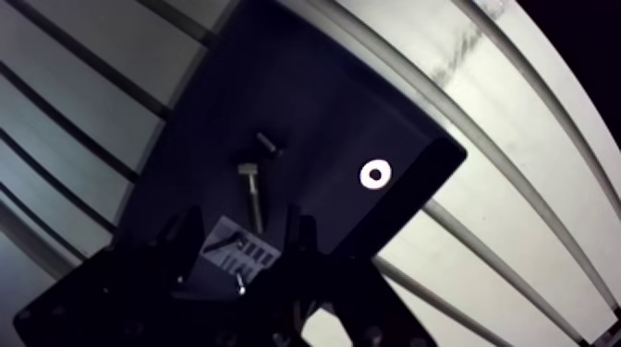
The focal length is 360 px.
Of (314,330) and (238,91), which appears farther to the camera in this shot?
(314,330)

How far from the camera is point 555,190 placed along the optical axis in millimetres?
192

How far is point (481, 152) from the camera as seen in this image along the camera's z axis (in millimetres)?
188

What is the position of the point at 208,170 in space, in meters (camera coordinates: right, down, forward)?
(-0.055, -0.007, 0.194)

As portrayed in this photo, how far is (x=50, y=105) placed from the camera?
0.193 metres

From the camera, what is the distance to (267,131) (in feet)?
0.603

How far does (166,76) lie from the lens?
7.09 inches

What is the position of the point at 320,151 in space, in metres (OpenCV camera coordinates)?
(0.007, -0.017, 0.188)

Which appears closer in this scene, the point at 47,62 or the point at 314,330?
the point at 47,62

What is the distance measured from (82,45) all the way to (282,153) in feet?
0.481

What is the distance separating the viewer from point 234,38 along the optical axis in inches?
6.45

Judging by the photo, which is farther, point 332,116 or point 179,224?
point 332,116

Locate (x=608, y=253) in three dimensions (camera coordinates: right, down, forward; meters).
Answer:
(0.249, 0.058, 0.209)

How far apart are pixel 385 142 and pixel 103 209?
0.632 ft

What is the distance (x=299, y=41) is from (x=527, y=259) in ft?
0.690

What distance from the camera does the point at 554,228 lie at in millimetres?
209

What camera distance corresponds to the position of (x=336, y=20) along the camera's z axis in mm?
168

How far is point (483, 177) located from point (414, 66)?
0.256 ft

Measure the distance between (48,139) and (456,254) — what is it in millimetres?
292

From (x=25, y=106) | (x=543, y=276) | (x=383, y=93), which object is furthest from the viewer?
(x=543, y=276)

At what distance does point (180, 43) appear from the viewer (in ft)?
0.567

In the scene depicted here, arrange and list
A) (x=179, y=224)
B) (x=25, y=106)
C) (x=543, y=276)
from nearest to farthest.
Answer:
(x=179, y=224)
(x=25, y=106)
(x=543, y=276)

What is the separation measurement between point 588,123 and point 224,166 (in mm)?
229
